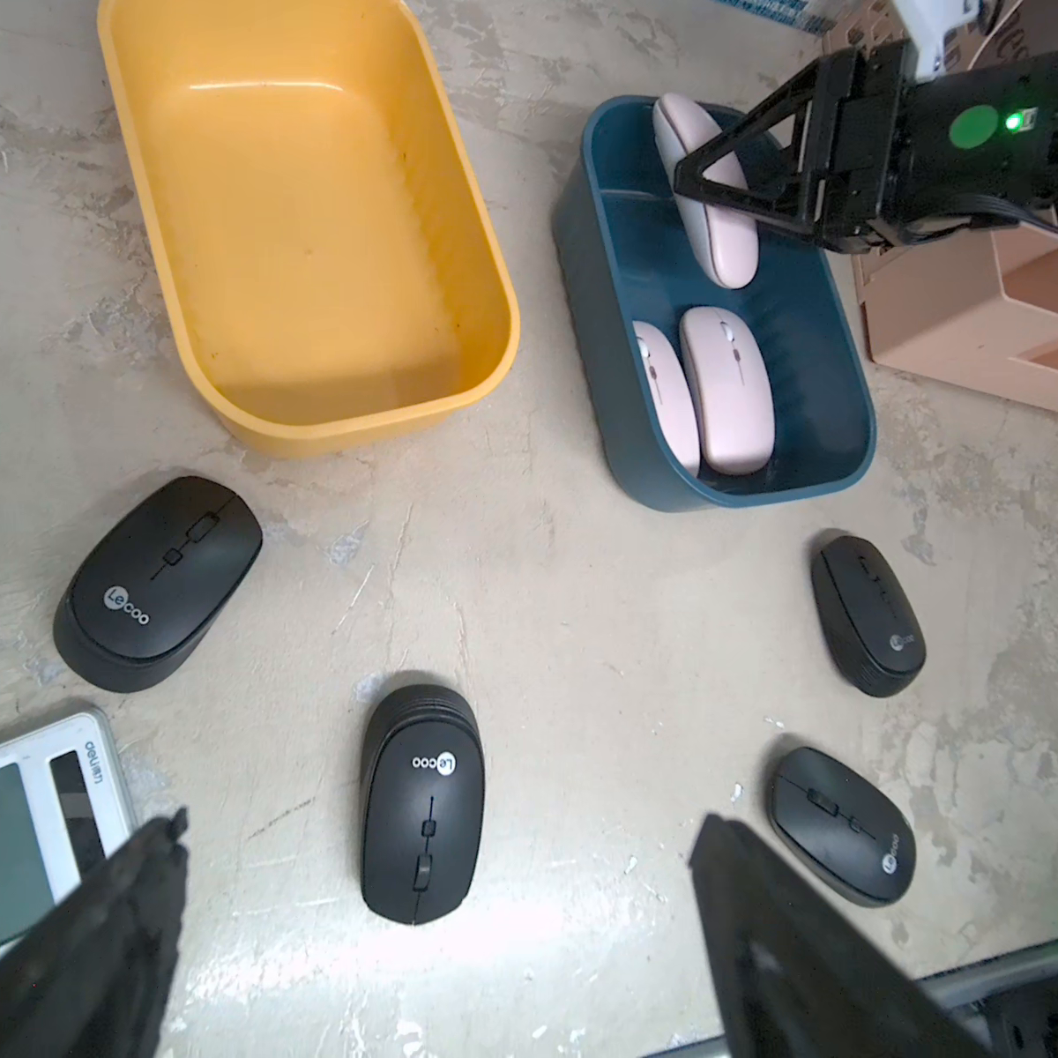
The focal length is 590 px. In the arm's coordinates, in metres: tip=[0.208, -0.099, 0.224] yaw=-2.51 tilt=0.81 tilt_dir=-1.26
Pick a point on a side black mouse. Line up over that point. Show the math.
Side black mouse: pixel (836, 821)
Where the gripper would land: (322, 752)
Offset right in the picture ≈ 0.288 m
Offset up in the picture ≈ -0.041 m
Picture right, in the arm's axes = (cos(yaw), sin(yaw)) = (cos(-2.51), sin(-2.51)) = (-0.807, -0.590)
Picture up, in the arm's axes = (-sin(yaw), cos(yaw)) = (0.590, -0.807)
Move = offset right × picture right + offset up × picture up = 0.288 × (-0.807, -0.590) + (-0.041) × (0.590, -0.807) = (-0.257, -0.137) m
Target = tip + move = (0.208, -0.099) + (-0.257, -0.137) = (-0.049, -0.236) m
Length of the move = √((-0.257)² + (-0.137)²) = 0.291 m
Lined up already (within 0.02 m)? 0.291 ≥ 0.02, so no
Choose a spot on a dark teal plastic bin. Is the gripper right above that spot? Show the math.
Dark teal plastic bin: pixel (618, 292)
Where the gripper would land: (322, 752)
Offset right in the picture ≈ 0.139 m
Offset up in the picture ≈ 0.224 m
Picture right, in the arm's axes = (cos(yaw), sin(yaw)) = (cos(-2.51), sin(-2.51)) = (-0.807, -0.590)
Picture up, in the arm's axes = (-sin(yaw), cos(yaw)) = (0.590, -0.807)
Move = offset right × picture right + offset up × picture up = 0.139 × (-0.807, -0.590) + 0.224 × (0.590, -0.807) = (0.020, -0.263) m
Target = tip + move = (0.208, -0.099) + (0.020, -0.263) = (0.228, -0.362) m
Length of the move = √(0.020² + (-0.263)²) = 0.264 m
Lined up (within 0.02 m)? 0.264 ≥ 0.02, so no
